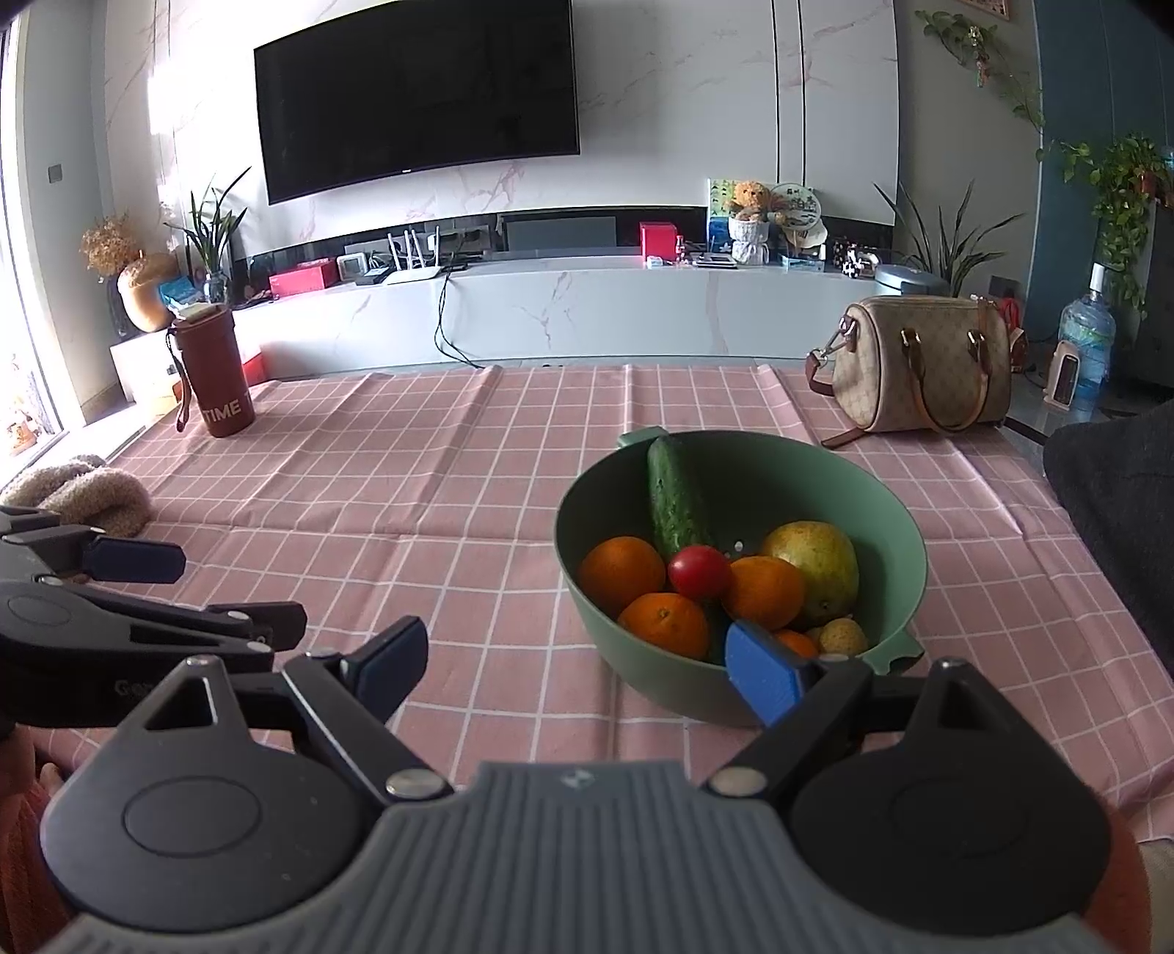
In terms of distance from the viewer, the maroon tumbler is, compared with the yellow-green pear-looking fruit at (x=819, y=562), farther.
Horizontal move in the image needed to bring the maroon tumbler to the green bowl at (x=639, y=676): right.
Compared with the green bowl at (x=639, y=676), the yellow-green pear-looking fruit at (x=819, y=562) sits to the right in the photo.
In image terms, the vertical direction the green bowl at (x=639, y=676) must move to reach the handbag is up.
